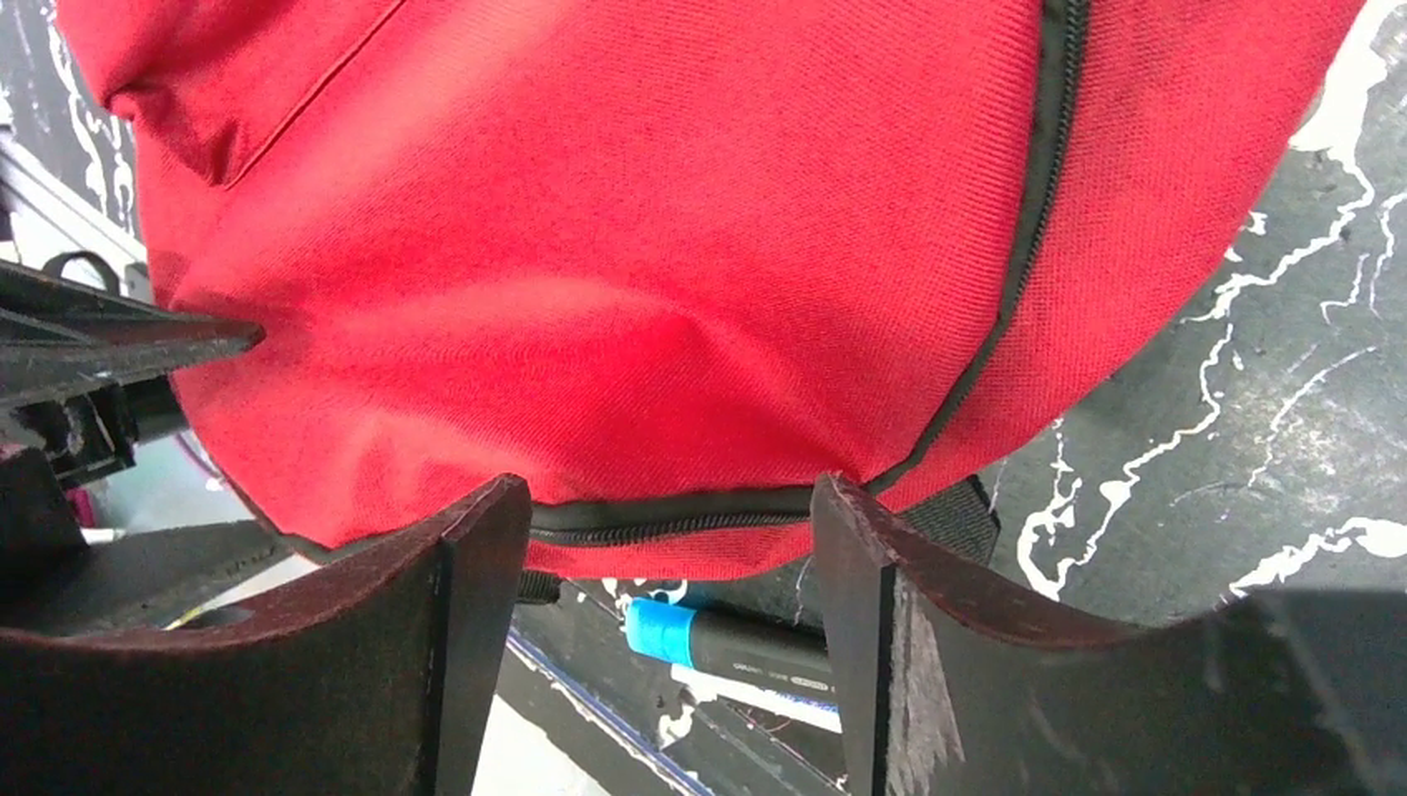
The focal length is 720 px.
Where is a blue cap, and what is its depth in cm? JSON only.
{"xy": [657, 621], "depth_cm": 29.9}
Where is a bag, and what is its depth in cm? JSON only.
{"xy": [671, 256], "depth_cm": 16.3}
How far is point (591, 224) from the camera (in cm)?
17.4
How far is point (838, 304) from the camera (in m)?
0.15
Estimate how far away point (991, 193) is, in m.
0.13
